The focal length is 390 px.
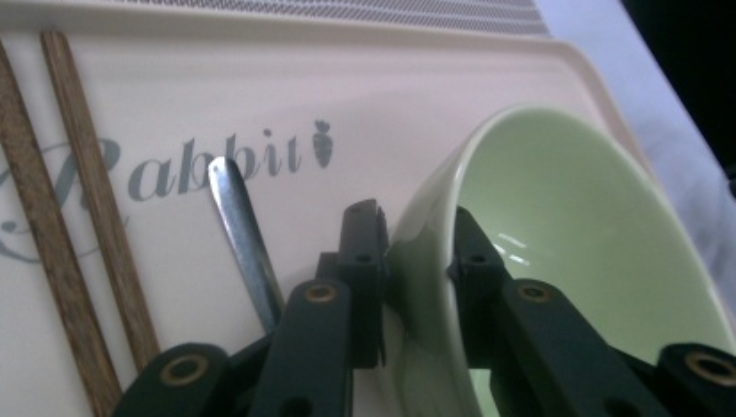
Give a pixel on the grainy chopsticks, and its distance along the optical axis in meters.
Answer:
(107, 216), 0.102 meters

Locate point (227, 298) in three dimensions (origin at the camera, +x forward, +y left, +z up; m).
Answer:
(0.112, 0.041, -0.026)

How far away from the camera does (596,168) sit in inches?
5.86

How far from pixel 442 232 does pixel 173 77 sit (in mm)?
103

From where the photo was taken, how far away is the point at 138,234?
0.345 feet

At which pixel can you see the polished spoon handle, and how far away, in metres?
(241,227), 0.121 metres

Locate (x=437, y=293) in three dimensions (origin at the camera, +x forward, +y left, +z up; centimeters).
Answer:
(7.6, -1.4, -1.7)

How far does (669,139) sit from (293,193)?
397 mm

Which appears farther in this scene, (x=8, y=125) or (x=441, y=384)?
(x=8, y=125)

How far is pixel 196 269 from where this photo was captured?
0.110 meters

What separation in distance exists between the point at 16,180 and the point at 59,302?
0.103 ft

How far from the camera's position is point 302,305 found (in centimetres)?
6.7

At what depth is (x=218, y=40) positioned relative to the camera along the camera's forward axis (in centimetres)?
13.6

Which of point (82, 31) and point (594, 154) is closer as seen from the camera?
point (82, 31)

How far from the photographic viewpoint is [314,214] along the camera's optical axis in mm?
136

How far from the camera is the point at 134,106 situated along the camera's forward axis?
0.116 meters

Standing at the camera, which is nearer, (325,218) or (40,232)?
(40,232)

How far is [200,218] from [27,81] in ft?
0.187

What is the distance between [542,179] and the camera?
0.158m
